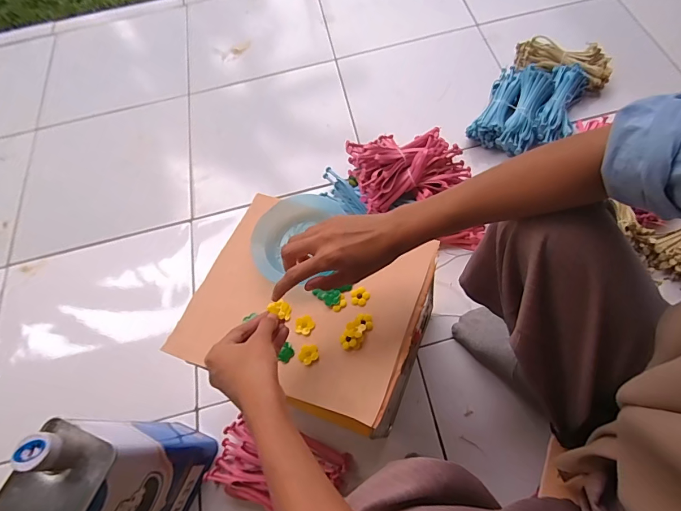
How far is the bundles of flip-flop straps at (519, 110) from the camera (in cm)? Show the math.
Edge pixels: (466, 129), (573, 129)
True size ~ 24.0 cm
Size in pixels = 573 - 466 = 107 px
Focal length ~ 390 px
Depth = focal length * true size / size in pixels = 390 * 24.0 / 107 = 87.5 cm
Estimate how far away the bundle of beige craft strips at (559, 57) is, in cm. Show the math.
Edge pixels: (517, 43), (611, 73)
True size ~ 23.5 cm
Size in pixels = sqrt((611 - 517)**2 + (73 - 43)**2) = 99 px
Depth = focal length * true size / size in pixels = 390 * 23.5 / 99 = 92.6 cm
